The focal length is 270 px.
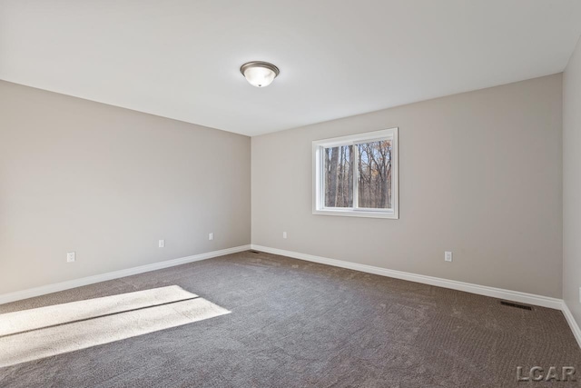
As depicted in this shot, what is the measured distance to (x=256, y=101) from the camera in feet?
12.0

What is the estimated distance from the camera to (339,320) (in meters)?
2.57

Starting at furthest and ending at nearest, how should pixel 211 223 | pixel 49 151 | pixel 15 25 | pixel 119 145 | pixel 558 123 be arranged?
pixel 211 223
pixel 119 145
pixel 49 151
pixel 558 123
pixel 15 25

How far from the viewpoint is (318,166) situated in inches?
190

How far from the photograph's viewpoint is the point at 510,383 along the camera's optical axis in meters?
1.71

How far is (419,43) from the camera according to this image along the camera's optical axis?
2.26m

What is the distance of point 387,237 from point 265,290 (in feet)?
6.22

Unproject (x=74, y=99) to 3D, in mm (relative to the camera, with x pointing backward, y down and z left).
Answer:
(-3502, -1223, 2793)

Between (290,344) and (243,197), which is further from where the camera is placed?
(243,197)

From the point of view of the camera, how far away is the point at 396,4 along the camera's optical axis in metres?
1.81

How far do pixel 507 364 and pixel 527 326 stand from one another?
0.80 m

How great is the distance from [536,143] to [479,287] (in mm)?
1721

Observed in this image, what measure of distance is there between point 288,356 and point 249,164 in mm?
4294

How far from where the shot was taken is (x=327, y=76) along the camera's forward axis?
2.90 metres

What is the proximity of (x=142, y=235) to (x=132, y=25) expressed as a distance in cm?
305

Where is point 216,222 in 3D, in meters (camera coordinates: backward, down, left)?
(-5.18, 0.54, 1.42)

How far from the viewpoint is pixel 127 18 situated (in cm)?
196

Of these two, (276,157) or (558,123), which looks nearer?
(558,123)

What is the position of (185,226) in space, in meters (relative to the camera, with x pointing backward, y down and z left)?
(-4.70, 0.57, 1.82)

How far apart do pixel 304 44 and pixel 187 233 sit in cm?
367

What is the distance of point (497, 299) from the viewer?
3.04 meters

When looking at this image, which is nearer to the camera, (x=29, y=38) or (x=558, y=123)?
(x=29, y=38)

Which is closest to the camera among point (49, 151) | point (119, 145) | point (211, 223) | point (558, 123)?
point (558, 123)
